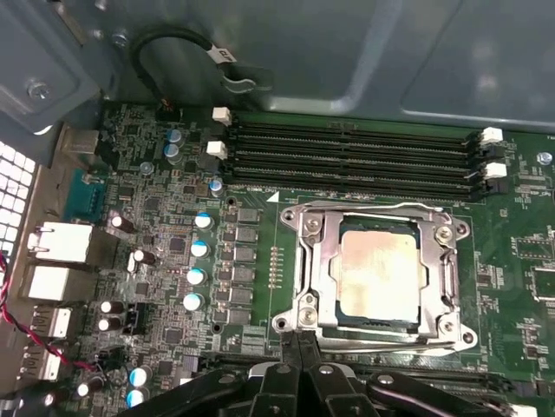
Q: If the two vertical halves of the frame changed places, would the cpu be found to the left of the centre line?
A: yes
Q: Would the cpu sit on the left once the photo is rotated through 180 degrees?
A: yes
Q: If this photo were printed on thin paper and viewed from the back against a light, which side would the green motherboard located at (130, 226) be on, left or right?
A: right
